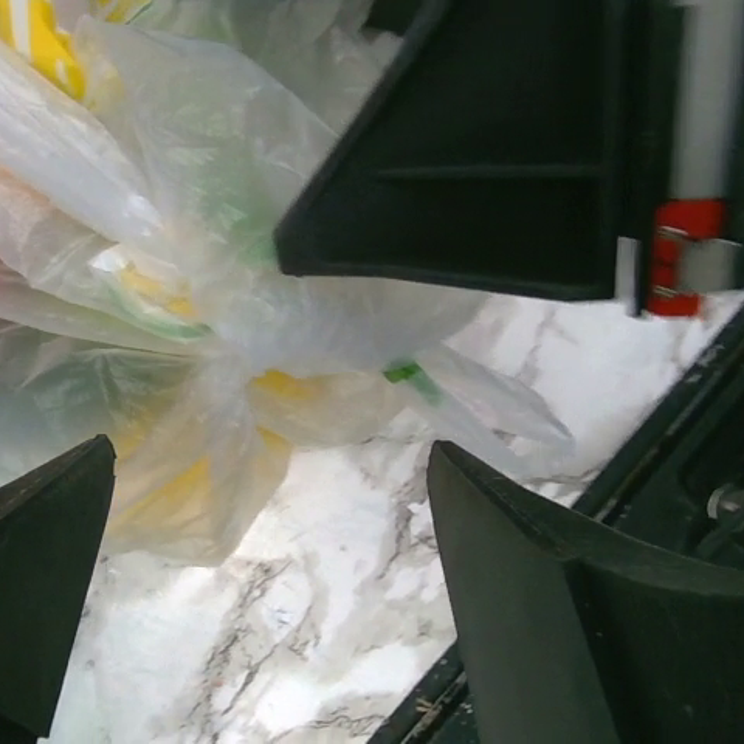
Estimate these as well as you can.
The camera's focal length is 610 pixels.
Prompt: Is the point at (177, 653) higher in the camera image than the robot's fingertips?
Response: No.

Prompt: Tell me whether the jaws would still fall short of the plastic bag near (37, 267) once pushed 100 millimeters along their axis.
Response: no

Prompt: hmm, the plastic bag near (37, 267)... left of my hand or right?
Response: To line up with the plastic bag near (37, 267), the gripper must shift left.

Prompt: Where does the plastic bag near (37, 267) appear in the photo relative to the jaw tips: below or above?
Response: In the photo, the plastic bag near (37, 267) is above the jaw tips.

